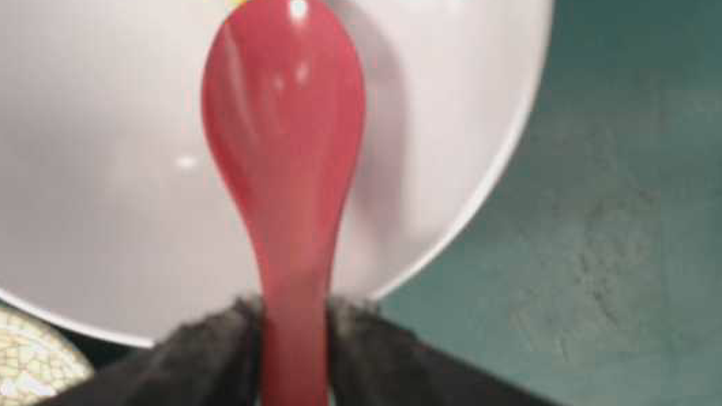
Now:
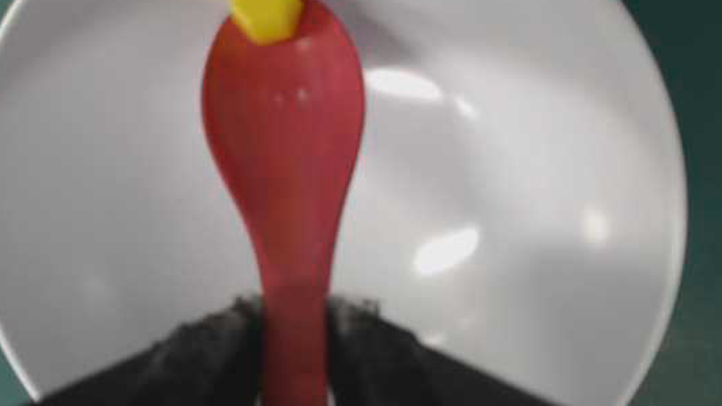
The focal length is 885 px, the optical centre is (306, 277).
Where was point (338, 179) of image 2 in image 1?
moved
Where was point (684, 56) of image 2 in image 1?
out of view
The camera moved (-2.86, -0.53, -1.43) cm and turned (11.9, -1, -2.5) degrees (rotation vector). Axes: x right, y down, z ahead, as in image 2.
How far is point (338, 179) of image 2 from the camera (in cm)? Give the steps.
In image 1: it moved, so can't triangulate
Depth ≈ 17.0 cm
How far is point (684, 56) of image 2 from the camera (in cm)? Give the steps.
In image 1: out of view, so can't triangulate
Depth ≈ 22.8 cm
